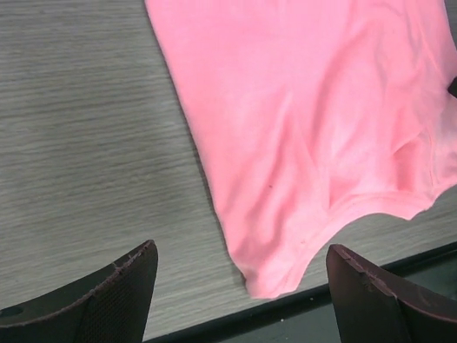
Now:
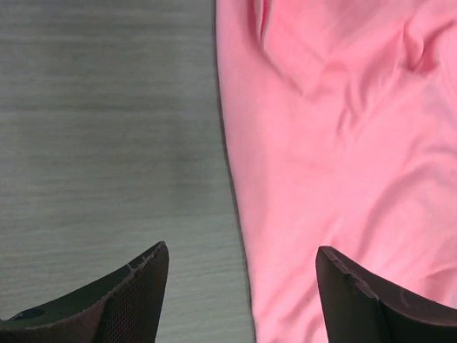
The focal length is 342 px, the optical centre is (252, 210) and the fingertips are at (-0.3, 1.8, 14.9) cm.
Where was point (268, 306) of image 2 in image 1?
[230, 201]
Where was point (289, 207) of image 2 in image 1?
[232, 83]
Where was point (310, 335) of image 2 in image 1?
[280, 226]
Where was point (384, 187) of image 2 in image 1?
[330, 54]
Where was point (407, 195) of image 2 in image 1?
[356, 59]
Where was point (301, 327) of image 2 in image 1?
[269, 220]
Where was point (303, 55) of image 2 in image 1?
out of view
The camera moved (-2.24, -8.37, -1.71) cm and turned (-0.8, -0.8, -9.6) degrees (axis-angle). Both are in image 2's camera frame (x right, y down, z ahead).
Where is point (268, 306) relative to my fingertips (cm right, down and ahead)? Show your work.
Match in image 1: (230, 201)
Lens distortion: small
Corrected for the turn = (230, 201) rotated by (0.8, 0.8, 9.6) degrees = (237, 193)
Parallax in y = 193 − 306 = -113 px
Pixels from centre = 193 − 210 = -17 px
Depth = (focal length × move down − pixels from centre × move ahead) ÷ parallax = (342 × (-8.37) − (-17) × (-1.71)) ÷ (-113) = (-2862.54 − 29.07) ÷ (-113) = -2891.61 ÷ (-113) = 25.6 cm
Right of the camera = (x − centre x) × depth ÷ focal length = (268 − 252) × 25.6 ÷ 342 = 1.2 cm
Down from the camera = (y − centre y) × depth ÷ focal length = (306 − 210) × 25.6 ÷ 342 = 7.2 cm
Offset = (right, down, depth) − fingertips = (1.2, 7.2, 25.6) − (-0.3, 1.8, 14.9) = (1.5, 5.4, 10.7) cm
If I closed now, would that point be between the fingertips? no
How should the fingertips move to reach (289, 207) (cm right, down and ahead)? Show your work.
Match in image 1: (232, 83)
Lens distortion: small
Corrected for the turn = (232, 83) rotated by (0.8, 0.8, 9.6) degrees = (259, 76)
Parallax in y = 76 − 207 = -131 px
Pixels from centre = 76 − 210 = -134 px
Depth = (focal length × move down − pixels from centre × move ahead) ÷ parallax = (342 × (-8.37) − (-134) × (-1.71)) ÷ (-131) = (-2862.54 − 229.14) ÷ (-131) = -3091.68 ÷ (-131) = 23.6 cm
Right of the camera = (x − centre x) × depth ÷ focal length = (289 − 252) × 23.6 ÷ 342 = 2.6 cm
Down from the camera = (y − centre y) × depth ÷ focal length = (207 − 210) × 23.6 ÷ 342 = -0.2 cm
Offset = (right, down, depth) − fingertips = (2.6, -0.2, 23.6) − (-0.3, 1.8, 14.9) = (2.9, -2.0, 8.7) cm
If I closed now, would that point be between the fingertips? no
